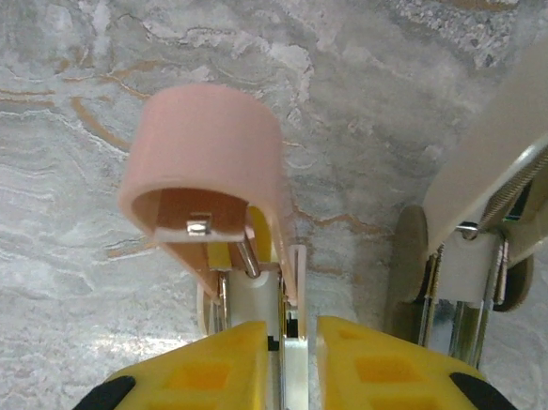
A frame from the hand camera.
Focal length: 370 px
In the eye-in-hand camera, the up/down gap between the gripper's aim and the stapler near [197, 124] is 6.1 cm up.
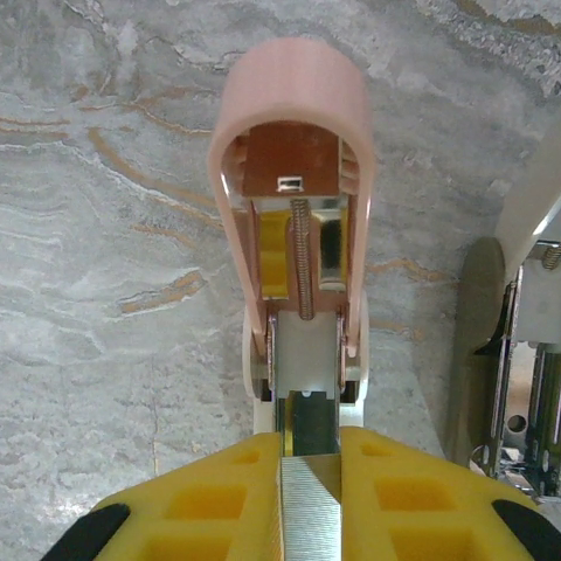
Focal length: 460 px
In the eye-in-hand camera, the up/down gap between the gripper's aim and the ribbed grey staple strip is 0.4 cm down.
